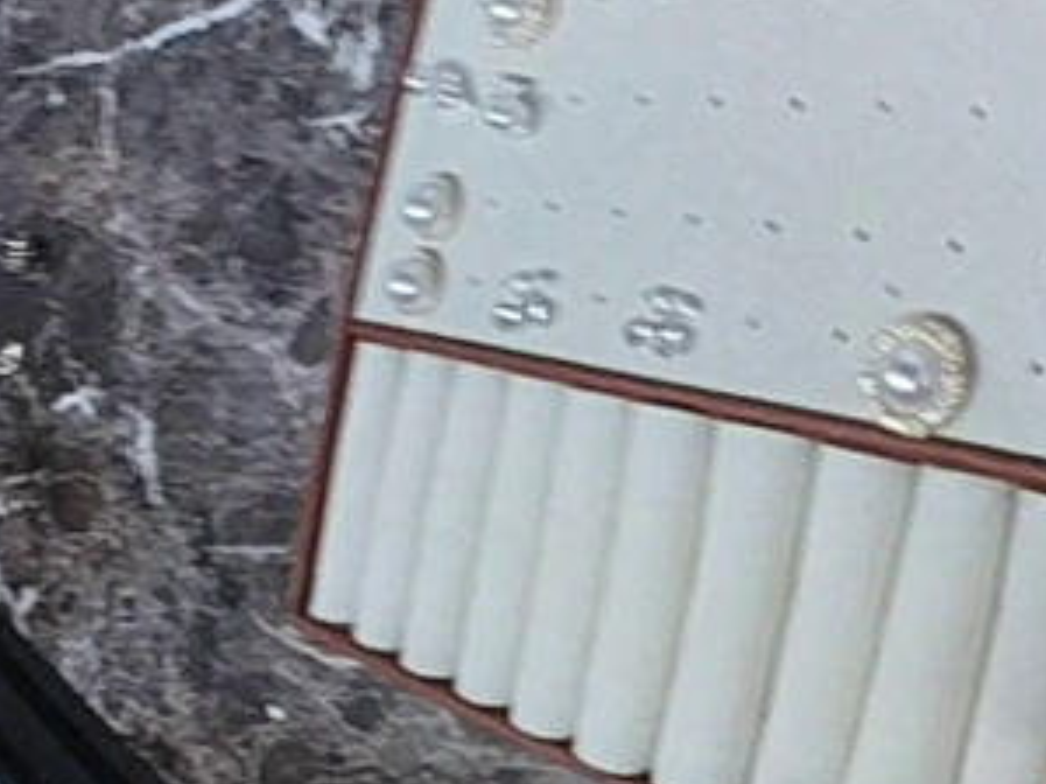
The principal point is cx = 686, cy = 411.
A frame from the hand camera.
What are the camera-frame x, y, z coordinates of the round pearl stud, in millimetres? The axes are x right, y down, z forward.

(30, -5, 153)

